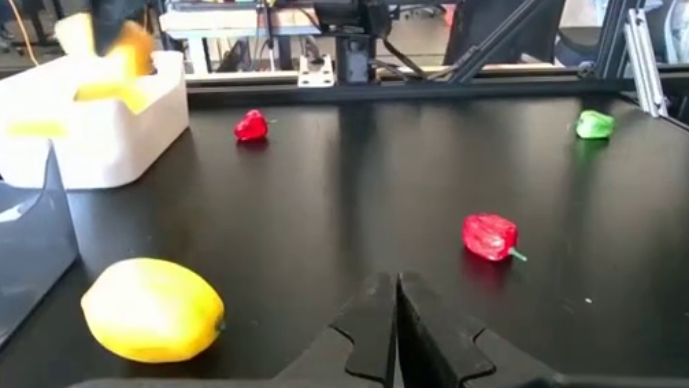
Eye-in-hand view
<question>Let's figure out how wide the small red pepper at (489, 232) is.</question>
<answer>0.036 metres</answer>
<question>Let's figure out how wide the yellow lemon at (152, 306) is.</question>
<answer>0.065 metres</answer>
<question>Which is closer: the small red pepper at (489, 232), the white bin?</question>
<answer>the small red pepper</answer>
<question>depth of the yellow lemon at (152, 306)</question>
<answer>0.207 metres</answer>
